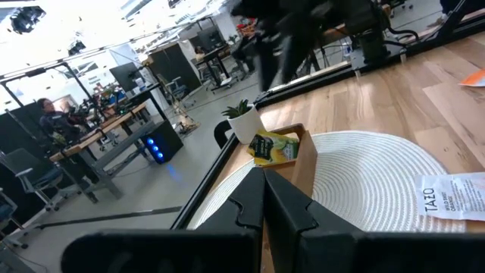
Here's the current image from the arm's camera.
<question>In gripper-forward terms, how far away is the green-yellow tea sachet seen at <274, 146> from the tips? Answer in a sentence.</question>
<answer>The along-axis distance from the fingertips to the green-yellow tea sachet seen at <274, 146> works out to 283 mm.</answer>
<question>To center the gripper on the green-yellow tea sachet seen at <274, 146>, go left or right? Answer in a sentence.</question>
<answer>With the gripper as reference, the green-yellow tea sachet seen at <274, 146> sits to the right.</answer>
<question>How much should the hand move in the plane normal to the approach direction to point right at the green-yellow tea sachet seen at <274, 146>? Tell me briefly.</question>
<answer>Shift 39 mm to the right and 96 mm down.</answer>
